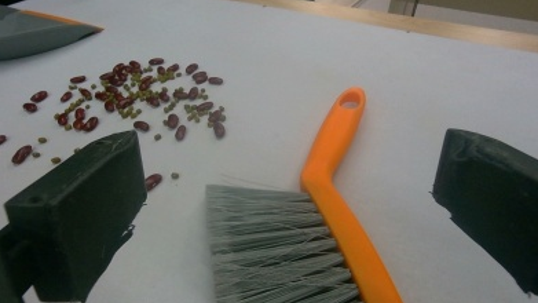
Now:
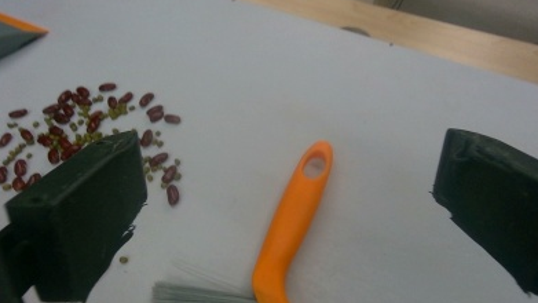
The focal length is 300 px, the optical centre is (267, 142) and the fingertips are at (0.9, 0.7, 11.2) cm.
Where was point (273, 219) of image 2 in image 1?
[316, 139]
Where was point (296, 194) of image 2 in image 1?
[337, 118]
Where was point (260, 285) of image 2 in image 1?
[310, 180]
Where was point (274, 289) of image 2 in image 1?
[324, 182]
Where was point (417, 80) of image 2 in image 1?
[436, 54]
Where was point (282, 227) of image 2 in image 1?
[326, 141]
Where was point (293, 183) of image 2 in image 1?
[333, 112]
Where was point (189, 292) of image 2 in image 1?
[240, 192]
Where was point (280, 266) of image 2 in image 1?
[328, 167]
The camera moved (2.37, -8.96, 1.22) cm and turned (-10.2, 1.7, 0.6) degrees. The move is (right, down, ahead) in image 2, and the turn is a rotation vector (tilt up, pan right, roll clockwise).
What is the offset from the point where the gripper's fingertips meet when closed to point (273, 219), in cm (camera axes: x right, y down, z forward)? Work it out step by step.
In image 1: (316, 139)
Lens distortion: small
Without the rotation = (316, 139) rotated by (10.2, -1.7, -0.6) degrees = (307, 85)
Disparity in y = 85 - 219 = -134 px
Pixels from centre = 85 - 142 = -57 px
Depth = (focal length * move down - pixels from centre * move ahead) / disparity = (300 * (-8.96) - (-57) * 1.22) / (-134) = (-2688 - (-69.54)) / (-134) = -2618.46 / (-134) = 19.5 cm
Right of the camera = (x - centre x) * depth / focal length = (273 - 267) * 19.5 / 300 = 0.4 cm
Down from the camera = (y - centre y) * depth / focal length = (219 - 142) * 19.5 / 300 = 5.0 cm
From the fingertips = (right, down, depth) - fingertips = (0.4, 5.0, 19.5) - (0.9, 0.7, 11.2) = (-0.5, 4.3, 8.3) cm
Would closing now pinch that exact spot? no
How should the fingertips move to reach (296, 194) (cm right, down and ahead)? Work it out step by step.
In image 1: (337, 118)
Lens distortion: small
Without the rotation = (337, 118) rotated by (10.2, -1.7, -0.6) degrees = (329, 63)
Disparity in y = 63 - 194 = -131 px
Pixels from centre = 63 - 142 = -79 px
Depth = (focal length * move down - pixels from centre * move ahead) / disparity = (300 * (-8.96) - (-79) * 1.22) / (-131) = (-2688 - (-96.38)) / (-131) = -2591.62 / (-131) = 19.8 cm
Right of the camera = (x - centre x) * depth / focal length = (296 - 267) * 19.8 / 300 = 1.9 cm
Down from the camera = (y - centre y) * depth / focal length = (194 - 142) * 19.8 / 300 = 3.4 cm
From the fingertips = (right, down, depth) - fingertips = (1.9, 3.4, 19.8) - (0.9, 0.7, 11.2) = (1.0, 2.7, 8.6) cm
Would closing now pinch that exact spot? no
